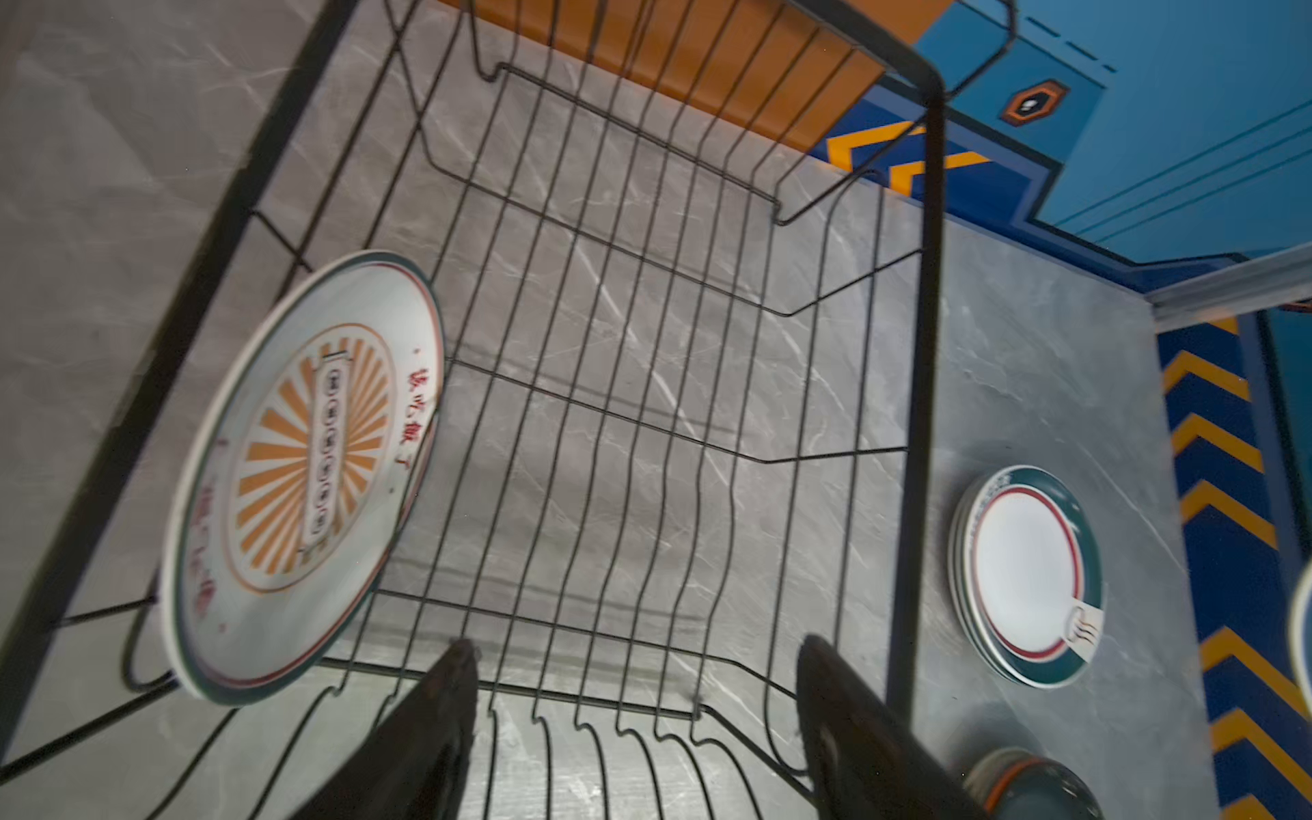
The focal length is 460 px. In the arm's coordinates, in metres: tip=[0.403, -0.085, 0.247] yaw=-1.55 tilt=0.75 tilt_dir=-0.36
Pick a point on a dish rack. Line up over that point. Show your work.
Dish rack: at (672, 505)
Spot straight below the gripper: (520, 559)
Gap right in the picture: about 0.110 m
Gap up in the picture: about 0.034 m
Picture right, in the arm's axes = (cos(yaw), sin(yaw)) = (cos(-1.55), sin(-1.55)) = (0.021, -1.000)
Picture up, in the arm's axes = (-sin(yaw), cos(yaw)) = (1.000, 0.021)
Move = gap right * picture right + gap up * picture up = 0.110 * (0.021, -1.000) + 0.034 * (1.000, 0.021) = (0.036, -0.109) m
New position = tip + move = (0.403, -0.085) + (0.036, -0.109) = (0.439, -0.194) m
Distance to move = sqrt(0.036^2 + (-0.109)^2) = 0.115 m
Lined up already (within 0.02 m)? 0.115 >= 0.02, so no
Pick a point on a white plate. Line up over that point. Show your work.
White plate: at (294, 499)
Spot straight below the gripper: (520, 559)
Gap right in the picture: about -0.102 m
Gap up in the picture: about 0.034 m
Picture right, in the arm's axes = (cos(yaw), sin(yaw)) = (cos(-1.55), sin(-1.55)) = (0.021, -1.000)
Picture up, in the arm's axes = (-sin(yaw), cos(yaw)) = (1.000, 0.021)
Move = gap right * picture right + gap up * picture up = -0.102 * (0.021, -1.000) + 0.034 * (1.000, 0.021) = (0.032, 0.103) m
New position = tip + move = (0.403, -0.085) + (0.032, 0.103) = (0.435, 0.018) m
Distance to move = sqrt(0.032^2 + 0.103^2) = 0.108 m
Lined up already (within 0.02 m)? 0.108 >= 0.02, so no
